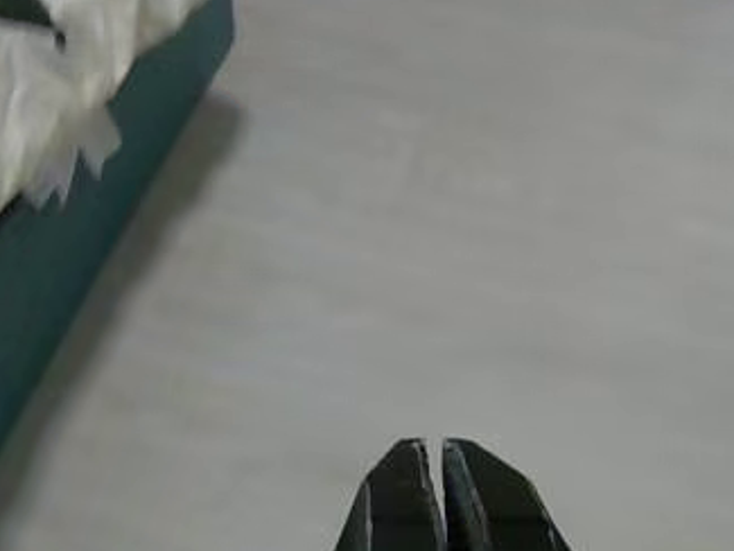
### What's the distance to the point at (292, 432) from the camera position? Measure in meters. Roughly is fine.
0.91

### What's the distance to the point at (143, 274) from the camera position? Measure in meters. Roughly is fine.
1.03

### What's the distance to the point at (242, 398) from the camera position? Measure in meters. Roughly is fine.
0.93

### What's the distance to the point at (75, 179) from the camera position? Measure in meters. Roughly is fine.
0.90

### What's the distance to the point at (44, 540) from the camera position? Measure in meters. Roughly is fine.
0.84

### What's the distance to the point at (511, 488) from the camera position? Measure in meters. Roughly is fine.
0.09

